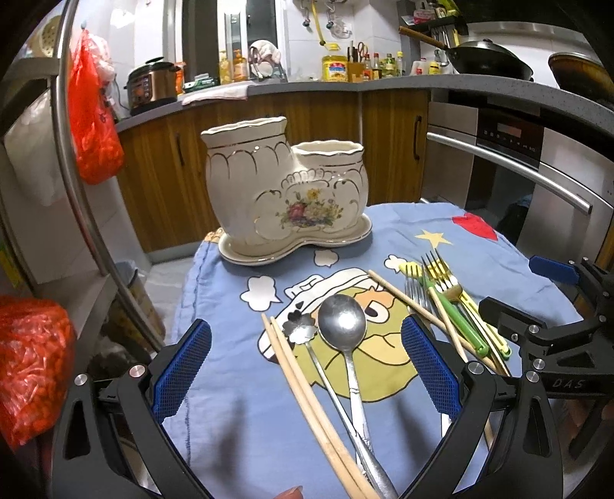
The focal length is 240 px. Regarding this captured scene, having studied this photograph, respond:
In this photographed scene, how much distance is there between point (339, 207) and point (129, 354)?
0.661 meters

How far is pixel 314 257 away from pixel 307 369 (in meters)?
0.136

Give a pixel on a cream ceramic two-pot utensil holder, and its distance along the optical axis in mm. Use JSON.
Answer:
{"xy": [286, 192], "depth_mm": 212}

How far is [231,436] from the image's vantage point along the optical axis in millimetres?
113

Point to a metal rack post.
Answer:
[73,174]

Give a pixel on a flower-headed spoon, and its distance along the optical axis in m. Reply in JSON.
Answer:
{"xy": [300, 331], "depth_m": 0.186}

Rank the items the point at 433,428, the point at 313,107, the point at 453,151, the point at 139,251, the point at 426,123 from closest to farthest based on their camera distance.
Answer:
1. the point at 433,428
2. the point at 453,151
3. the point at 426,123
4. the point at 313,107
5. the point at 139,251

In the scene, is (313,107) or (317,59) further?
(317,59)

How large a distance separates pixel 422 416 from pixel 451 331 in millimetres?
76

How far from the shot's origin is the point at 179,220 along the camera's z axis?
1042 mm

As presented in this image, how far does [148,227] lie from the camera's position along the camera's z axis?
100.9cm

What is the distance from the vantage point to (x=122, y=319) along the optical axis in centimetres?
55.9

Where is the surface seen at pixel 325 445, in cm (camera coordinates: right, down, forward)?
(1.1, 11.4, 10.6)

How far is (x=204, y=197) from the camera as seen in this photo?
1.014 metres

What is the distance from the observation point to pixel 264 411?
0.130 metres

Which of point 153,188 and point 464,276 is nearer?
point 464,276

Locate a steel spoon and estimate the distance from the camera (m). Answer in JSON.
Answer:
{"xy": [344, 326], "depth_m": 0.178}

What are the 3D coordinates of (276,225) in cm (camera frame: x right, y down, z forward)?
(-3.0, -2.8, 22.7)

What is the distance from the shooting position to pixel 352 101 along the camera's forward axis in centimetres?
92.1

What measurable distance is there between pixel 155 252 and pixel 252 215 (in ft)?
3.889

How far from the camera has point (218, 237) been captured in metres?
0.305
